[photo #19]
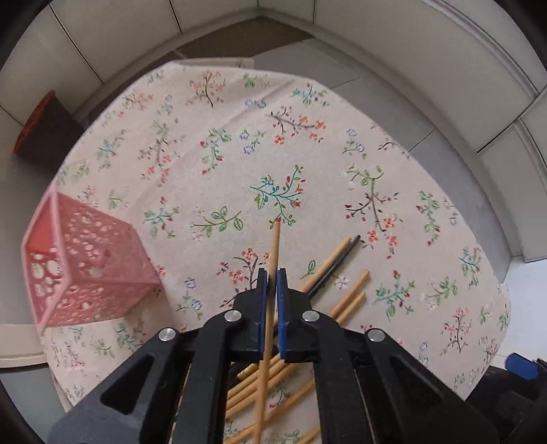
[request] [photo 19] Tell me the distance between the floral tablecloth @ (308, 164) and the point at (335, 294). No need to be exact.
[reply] Around 4in, point to point.
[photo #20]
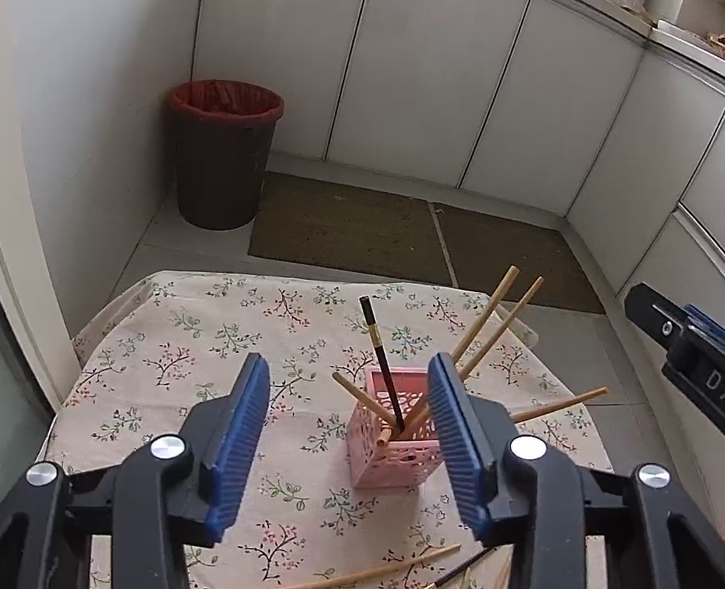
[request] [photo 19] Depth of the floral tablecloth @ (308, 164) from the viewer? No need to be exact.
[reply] Approximately 7in.
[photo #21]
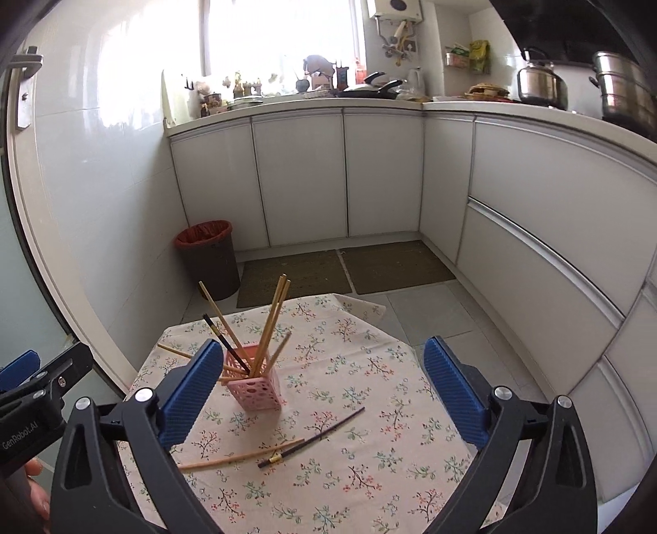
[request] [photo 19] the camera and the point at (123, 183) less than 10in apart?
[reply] yes
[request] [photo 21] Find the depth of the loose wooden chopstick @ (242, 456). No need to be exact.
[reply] Roughly 12in from the viewpoint.
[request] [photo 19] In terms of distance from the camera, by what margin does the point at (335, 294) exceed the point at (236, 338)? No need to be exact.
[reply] It's 3in farther away.
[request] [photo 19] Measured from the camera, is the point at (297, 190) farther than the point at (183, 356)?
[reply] yes
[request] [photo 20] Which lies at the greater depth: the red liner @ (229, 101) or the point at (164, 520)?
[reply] The red liner @ (229, 101) sits farther back.
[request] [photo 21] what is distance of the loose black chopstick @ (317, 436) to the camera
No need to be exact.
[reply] Looks like 13in.
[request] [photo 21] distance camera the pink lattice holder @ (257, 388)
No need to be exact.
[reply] About 14in.
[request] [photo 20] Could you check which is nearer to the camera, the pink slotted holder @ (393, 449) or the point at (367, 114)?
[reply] The pink slotted holder @ (393, 449), by the look of it.
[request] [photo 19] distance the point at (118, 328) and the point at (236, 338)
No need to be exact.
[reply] It's about 7in.
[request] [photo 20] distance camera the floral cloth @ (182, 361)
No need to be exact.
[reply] 17in from the camera.
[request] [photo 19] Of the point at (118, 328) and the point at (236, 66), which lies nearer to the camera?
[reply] That's the point at (118, 328).
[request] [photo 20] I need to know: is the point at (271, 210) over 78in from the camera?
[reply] no
